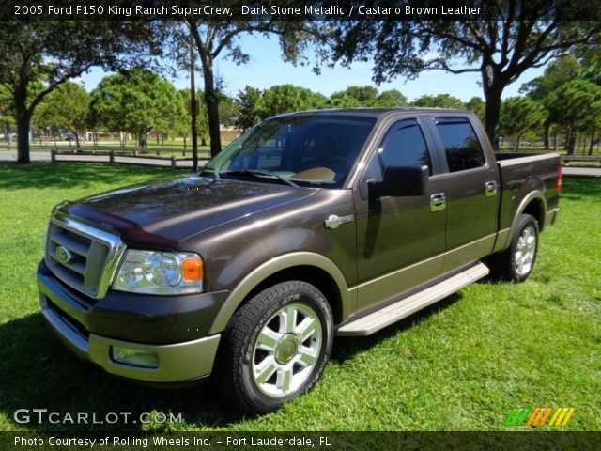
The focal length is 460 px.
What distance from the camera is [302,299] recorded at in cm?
284

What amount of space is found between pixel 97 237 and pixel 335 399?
1.80m

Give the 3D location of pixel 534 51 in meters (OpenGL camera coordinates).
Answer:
(8.03, 5.97, -15.70)

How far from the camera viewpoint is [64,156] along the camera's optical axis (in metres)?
29.3

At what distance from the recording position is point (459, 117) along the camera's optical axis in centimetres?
449

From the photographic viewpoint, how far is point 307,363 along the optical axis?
2.99 metres

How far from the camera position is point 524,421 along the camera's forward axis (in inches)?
112

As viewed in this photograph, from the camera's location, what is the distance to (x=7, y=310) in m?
4.21

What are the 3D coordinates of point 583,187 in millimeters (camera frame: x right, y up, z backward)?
(8953, 1203, -14477)

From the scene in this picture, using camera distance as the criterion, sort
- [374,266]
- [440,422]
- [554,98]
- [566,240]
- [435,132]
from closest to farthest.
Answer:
[440,422] → [374,266] → [435,132] → [566,240] → [554,98]

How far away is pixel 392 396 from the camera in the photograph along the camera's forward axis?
3.04m

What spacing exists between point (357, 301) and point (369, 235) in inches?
18.8

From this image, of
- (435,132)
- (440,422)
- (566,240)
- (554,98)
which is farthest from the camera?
(554,98)

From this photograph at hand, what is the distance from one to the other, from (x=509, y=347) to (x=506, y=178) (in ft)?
5.91

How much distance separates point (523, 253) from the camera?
17.2 feet

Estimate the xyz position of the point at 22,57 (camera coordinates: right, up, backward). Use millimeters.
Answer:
(-12553, 7557, -20641)

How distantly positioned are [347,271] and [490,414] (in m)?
1.27

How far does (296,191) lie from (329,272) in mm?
592

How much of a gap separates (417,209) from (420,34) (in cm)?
1444

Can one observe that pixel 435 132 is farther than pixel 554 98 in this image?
No

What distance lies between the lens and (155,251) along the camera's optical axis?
242 centimetres

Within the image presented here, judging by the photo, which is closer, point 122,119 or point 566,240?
point 566,240

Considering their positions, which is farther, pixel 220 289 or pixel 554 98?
pixel 554 98
